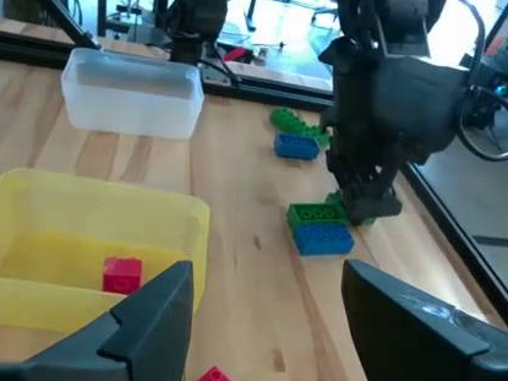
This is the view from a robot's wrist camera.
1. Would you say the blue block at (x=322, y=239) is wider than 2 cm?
Yes
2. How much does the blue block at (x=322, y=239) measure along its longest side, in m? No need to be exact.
It measures roughly 0.07 m.
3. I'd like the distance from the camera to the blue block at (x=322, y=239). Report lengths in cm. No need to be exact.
Its depth is about 45 cm.
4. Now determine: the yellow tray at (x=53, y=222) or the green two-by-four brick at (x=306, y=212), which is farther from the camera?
The green two-by-four brick.
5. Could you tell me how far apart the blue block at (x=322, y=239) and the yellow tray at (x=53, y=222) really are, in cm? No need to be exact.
roughly 28 cm
